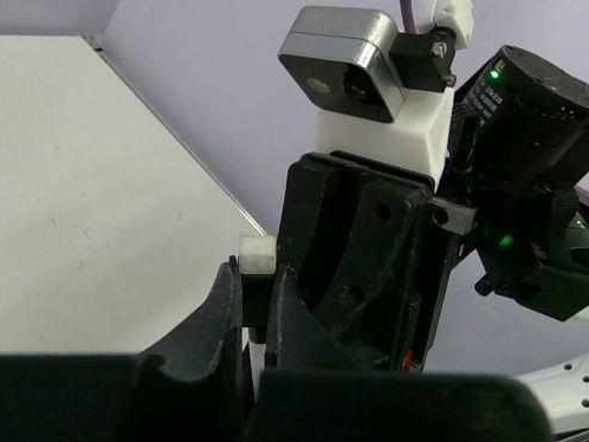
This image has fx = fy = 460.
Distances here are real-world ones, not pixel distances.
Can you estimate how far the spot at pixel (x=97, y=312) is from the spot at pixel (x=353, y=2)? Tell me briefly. They're about 531 mm apart.
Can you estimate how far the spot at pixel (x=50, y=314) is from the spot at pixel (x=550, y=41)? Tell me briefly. They're about 664 mm apart.
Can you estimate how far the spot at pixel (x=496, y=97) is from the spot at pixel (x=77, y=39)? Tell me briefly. They're about 750 mm apart.
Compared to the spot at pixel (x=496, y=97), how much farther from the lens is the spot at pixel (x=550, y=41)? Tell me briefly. 367 mm more distance.
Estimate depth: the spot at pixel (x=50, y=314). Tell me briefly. Somewhere near 452 mm.
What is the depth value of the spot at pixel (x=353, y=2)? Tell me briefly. 658 mm from the camera.
